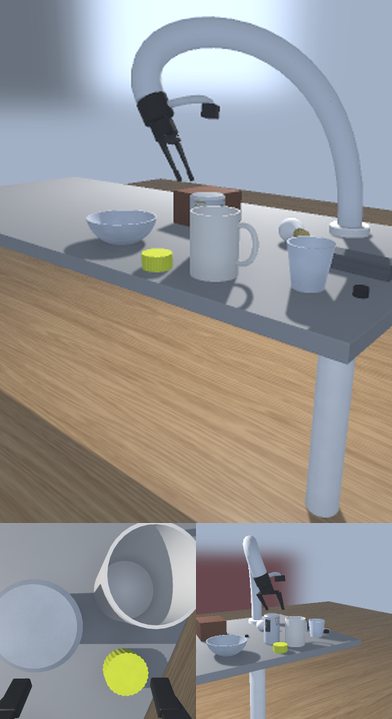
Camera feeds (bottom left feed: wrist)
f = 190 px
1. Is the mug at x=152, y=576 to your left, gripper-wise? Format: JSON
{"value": false}
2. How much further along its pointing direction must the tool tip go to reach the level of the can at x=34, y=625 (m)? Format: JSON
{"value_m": 0.035}
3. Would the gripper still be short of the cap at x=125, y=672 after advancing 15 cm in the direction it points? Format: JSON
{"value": false}
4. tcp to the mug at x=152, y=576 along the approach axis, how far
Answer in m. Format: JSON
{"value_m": 0.173}
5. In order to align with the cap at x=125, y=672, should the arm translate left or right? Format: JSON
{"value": "right"}
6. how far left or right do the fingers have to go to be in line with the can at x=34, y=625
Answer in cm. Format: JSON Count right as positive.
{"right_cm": -4.0}
